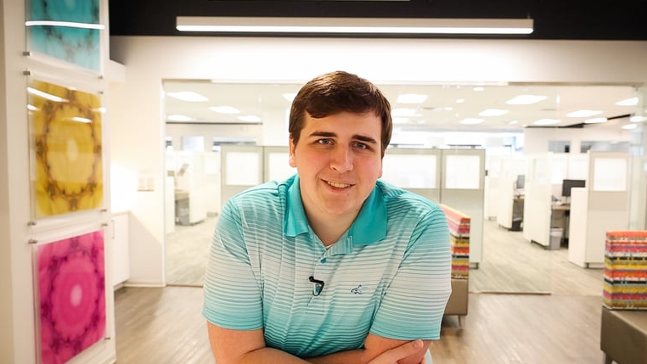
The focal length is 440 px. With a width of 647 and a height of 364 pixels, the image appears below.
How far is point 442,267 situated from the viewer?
1101 mm

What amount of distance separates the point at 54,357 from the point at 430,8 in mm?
4982

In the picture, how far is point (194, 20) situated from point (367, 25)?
1862mm

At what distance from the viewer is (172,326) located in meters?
4.26

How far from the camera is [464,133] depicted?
5717mm

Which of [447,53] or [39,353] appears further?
[447,53]

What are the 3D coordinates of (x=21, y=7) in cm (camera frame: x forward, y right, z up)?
(259, -168, 97)

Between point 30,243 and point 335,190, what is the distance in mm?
2352

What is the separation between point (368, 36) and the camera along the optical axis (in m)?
5.37

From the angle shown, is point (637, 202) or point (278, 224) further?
point (637, 202)

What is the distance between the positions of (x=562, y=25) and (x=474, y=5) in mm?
1091

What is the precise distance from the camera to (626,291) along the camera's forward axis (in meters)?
3.04

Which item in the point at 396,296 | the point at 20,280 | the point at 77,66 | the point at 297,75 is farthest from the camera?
the point at 297,75

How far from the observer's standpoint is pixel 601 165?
645 centimetres

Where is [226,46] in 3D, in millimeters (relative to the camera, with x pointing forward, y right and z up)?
(5530, -1184, 1664)

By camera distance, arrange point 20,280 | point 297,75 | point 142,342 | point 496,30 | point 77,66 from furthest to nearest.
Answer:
point 297,75 > point 496,30 > point 142,342 > point 77,66 > point 20,280

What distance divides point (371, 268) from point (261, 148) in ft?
15.8

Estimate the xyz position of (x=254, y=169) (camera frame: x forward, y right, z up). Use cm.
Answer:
(578, -89, 16)

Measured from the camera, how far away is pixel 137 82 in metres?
5.61

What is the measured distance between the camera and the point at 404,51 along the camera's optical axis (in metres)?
5.34

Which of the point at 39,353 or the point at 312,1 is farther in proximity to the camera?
the point at 312,1

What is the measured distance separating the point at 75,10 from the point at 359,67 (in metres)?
3.16

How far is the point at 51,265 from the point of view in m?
2.77
